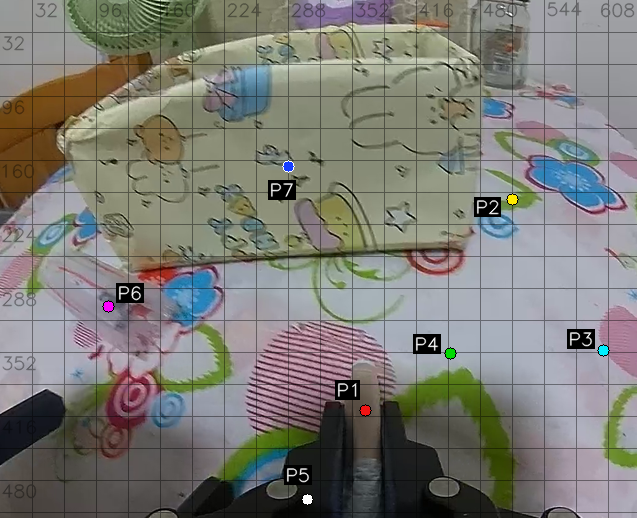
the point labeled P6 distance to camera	0.157 meters
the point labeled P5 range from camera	0.070 meters
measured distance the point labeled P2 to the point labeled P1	0.180 meters
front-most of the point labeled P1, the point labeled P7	The point labeled P1
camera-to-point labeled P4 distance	0.142 meters
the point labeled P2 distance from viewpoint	0.219 meters
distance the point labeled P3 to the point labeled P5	0.140 meters
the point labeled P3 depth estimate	0.128 meters
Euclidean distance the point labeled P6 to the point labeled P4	0.152 meters
